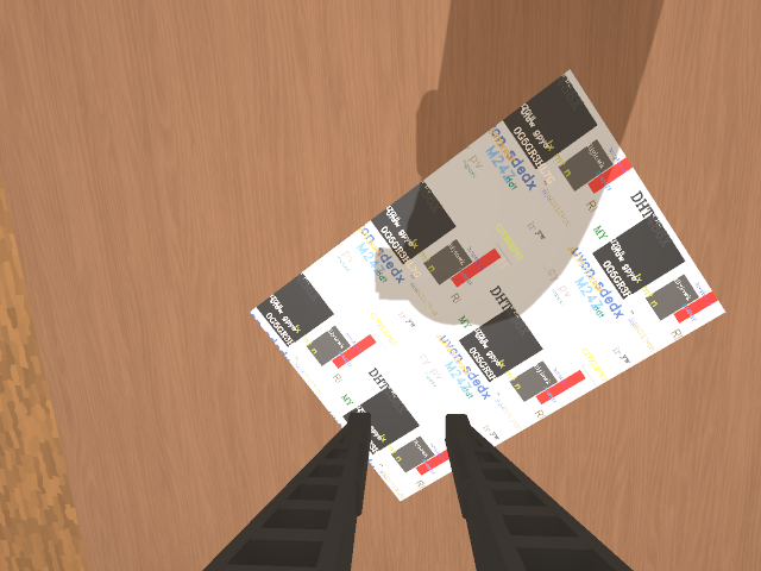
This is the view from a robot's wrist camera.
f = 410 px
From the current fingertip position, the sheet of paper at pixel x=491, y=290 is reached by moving 6.9 centimetres right, 2.1 centimetres up and 18.1 centimetres forward.
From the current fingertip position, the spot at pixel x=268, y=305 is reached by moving 10.9 centimetres left, 0.7 centimetres up and 19.2 centimetres forward.
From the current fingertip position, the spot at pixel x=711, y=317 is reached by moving 22.9 centimetres right, 0.4 centimetres up and 17.4 centimetres forward.
